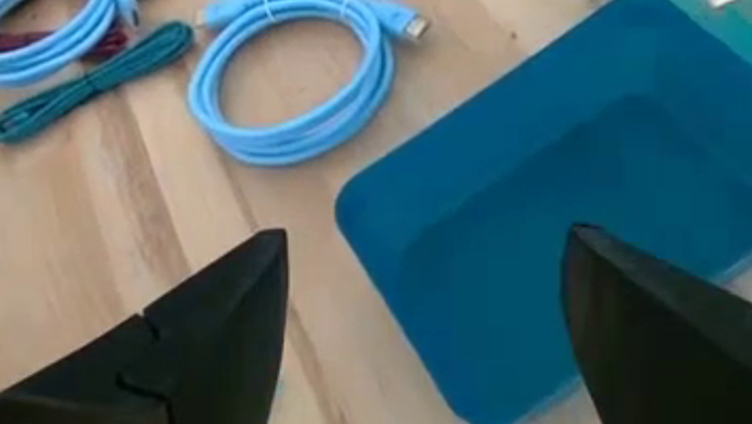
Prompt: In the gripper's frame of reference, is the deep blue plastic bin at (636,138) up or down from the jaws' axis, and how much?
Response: The up/down offset of the deep blue plastic bin at (636,138) from the tool axis, in the tool frame, is 7.2 cm down.

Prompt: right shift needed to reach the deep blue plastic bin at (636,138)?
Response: Yep.

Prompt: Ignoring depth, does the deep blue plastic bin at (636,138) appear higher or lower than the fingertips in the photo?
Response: The deep blue plastic bin at (636,138) is higher in the photo.

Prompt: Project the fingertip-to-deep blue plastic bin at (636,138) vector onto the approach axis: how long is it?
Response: The along-axis distance from the fingertips to the deep blue plastic bin at (636,138) works out to 24.0 cm.

